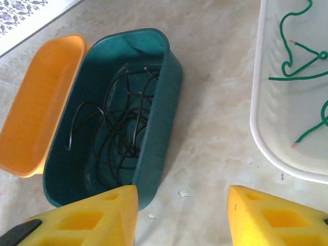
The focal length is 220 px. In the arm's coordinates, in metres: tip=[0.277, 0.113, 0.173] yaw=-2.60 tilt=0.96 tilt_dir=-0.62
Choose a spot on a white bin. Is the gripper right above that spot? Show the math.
White bin: pixel (261, 139)
Spot straight below the gripper: (259, 201)
Gap right in the image ≈ 0.019 m
Gap up in the image ≈ 0.047 m
Image right, in the arm's axes = (cos(yaw), sin(yaw)) = (cos(-2.60), sin(-2.60)) = (-0.857, -0.516)
Image up, in the arm's axes = (-sin(yaw), cos(yaw)) = (0.516, -0.857)
Move = gap right × image right + gap up × image up = 0.019 × (-0.857, -0.516) + 0.047 × (0.516, -0.857) = (0.008, -0.050) m
Goal = tip + move = (0.277, 0.113) + (0.008, -0.050) = (0.285, 0.063) m
Distance to move = √(0.008² + (-0.050)²) = 0.051 m
Lined up (within 0.02 m)? 0.051 ≥ 0.02, so no
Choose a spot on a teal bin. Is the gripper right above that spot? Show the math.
Teal bin: pixel (161, 132)
Spot straight below the gripper: (259, 201)
Gap right in the image ≈ -0.097 m
Gap up in the image ≈ 0.078 m
Image right, in the arm's axes = (cos(yaw), sin(yaw)) = (cos(-2.60), sin(-2.60)) = (-0.857, -0.516)
Image up, in the arm's axes = (-sin(yaw), cos(yaw)) = (0.516, -0.857)
Move = gap right × image right + gap up × image up = -0.097 × (-0.857, -0.516) + 0.078 × (0.516, -0.857) = (0.123, -0.017) m
Goal = tip + move = (0.277, 0.113) + (0.123, -0.017) = (0.400, 0.096) m
Distance to move = √(0.123² + (-0.017)²) = 0.124 m
Lined up (within 0.02 m)? 0.124 ≥ 0.02, so no
